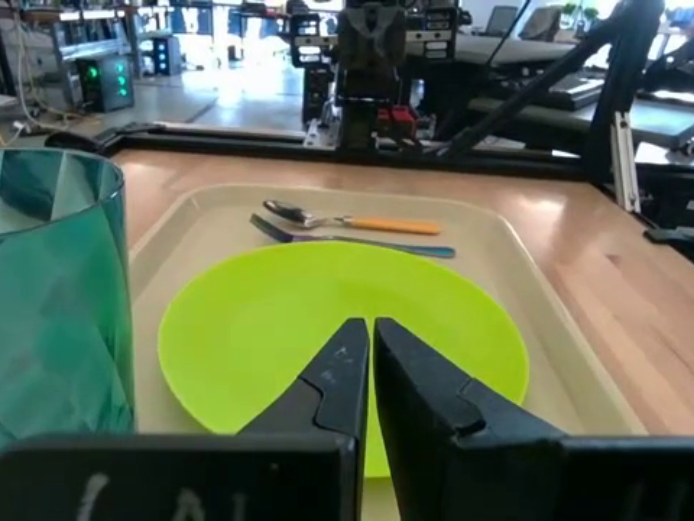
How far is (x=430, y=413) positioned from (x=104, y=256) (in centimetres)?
12.8

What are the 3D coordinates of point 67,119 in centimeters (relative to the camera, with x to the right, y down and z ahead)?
(-239.9, -121.0, 388.8)

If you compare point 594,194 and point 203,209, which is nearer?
point 203,209

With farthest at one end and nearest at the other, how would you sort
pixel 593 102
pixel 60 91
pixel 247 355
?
pixel 60 91, pixel 593 102, pixel 247 355

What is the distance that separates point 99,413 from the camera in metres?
0.17

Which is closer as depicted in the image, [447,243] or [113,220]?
[113,220]

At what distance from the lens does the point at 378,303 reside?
1.266 ft

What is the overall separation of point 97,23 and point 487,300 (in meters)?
5.44

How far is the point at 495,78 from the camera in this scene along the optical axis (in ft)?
3.07

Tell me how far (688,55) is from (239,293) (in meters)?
0.77

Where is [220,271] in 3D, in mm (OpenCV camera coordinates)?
(-103, 9, 377)

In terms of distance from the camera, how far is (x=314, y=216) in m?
0.54

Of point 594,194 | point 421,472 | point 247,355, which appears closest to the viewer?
point 421,472

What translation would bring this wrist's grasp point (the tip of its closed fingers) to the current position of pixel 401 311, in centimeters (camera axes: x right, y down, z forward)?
(3.8, 2.1, 26.9)

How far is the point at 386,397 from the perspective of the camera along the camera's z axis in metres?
0.09

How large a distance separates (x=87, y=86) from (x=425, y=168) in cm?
453.5

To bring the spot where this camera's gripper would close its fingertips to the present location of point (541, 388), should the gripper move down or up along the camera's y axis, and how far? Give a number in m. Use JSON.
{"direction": "down", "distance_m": 0.066}

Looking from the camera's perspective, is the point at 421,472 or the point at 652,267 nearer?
the point at 421,472

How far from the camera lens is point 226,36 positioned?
5.36 meters

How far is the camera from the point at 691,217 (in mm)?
755

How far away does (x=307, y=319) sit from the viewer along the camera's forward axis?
35.7cm

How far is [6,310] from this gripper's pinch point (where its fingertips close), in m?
0.11

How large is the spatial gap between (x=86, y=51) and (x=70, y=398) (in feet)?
16.83

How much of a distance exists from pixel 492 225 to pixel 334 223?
0.18 metres

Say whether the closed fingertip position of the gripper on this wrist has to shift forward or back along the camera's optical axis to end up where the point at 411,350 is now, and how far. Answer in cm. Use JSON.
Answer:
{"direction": "back", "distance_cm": 2.2}

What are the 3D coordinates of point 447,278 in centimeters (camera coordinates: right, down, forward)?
(8.6, 1.6, 40.7)

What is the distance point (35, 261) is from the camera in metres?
0.13
